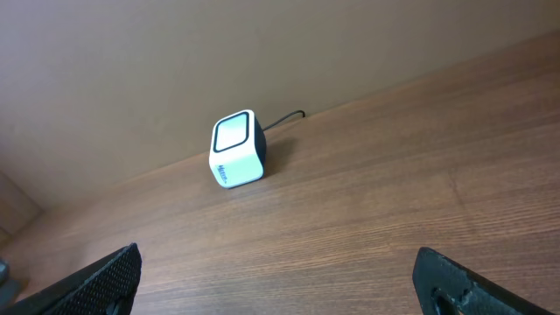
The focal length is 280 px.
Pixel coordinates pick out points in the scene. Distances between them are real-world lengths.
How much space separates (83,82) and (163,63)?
214 mm

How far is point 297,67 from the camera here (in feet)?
1.876

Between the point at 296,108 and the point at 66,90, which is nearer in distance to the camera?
the point at 296,108

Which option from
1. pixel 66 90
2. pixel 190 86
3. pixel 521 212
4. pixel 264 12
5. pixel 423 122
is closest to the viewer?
pixel 521 212

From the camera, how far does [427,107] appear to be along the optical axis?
0.447 meters

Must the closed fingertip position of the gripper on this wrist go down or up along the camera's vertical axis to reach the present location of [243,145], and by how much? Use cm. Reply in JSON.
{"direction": "up", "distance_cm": 5.3}

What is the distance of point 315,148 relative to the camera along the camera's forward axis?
49.4 cm

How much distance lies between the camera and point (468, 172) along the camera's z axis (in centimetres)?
30.7

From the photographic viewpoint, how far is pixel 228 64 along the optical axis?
1.921 feet

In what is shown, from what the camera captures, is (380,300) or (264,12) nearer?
(380,300)

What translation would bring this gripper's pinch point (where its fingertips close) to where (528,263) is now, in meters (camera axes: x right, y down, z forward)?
(0.190, 0.046, 0.118)

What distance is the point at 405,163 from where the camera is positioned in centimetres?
36.4

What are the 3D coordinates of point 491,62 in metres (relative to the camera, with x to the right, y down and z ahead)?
(0.362, -0.159, 0.475)

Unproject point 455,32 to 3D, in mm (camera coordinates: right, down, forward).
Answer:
(317, -220, 500)

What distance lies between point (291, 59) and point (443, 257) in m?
0.531

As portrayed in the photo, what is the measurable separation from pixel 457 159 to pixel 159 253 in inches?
16.90

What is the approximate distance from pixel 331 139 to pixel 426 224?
24.3cm

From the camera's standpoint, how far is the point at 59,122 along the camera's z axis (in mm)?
728

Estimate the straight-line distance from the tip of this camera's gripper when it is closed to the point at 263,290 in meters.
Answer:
0.229

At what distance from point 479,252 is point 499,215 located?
45 mm

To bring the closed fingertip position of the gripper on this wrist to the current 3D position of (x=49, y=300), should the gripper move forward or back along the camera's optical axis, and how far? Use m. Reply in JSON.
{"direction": "back", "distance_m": 0.035}

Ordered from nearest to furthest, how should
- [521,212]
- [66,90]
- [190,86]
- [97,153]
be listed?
[521,212]
[190,86]
[66,90]
[97,153]

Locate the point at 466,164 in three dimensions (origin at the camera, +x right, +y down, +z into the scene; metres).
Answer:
(0.213, 0.009, 0.317)

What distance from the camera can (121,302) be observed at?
84mm

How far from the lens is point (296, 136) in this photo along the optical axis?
0.561 metres

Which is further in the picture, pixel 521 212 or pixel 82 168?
pixel 82 168

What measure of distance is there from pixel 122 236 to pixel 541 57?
0.758 meters
